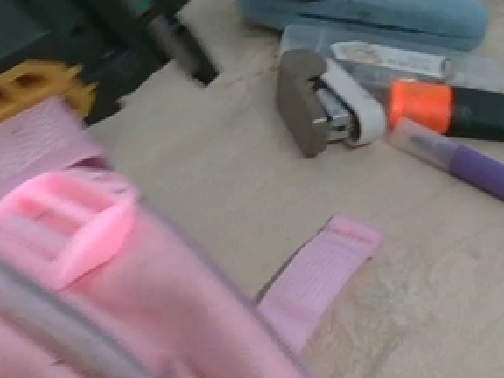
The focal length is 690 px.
The span of the small stapler at x=324, y=105 from edge to edge is 1.7 inches.
Between the small stapler at x=324, y=105 and the pink buckle at x=60, y=224, the nearer to the camera turns out to be the pink buckle.
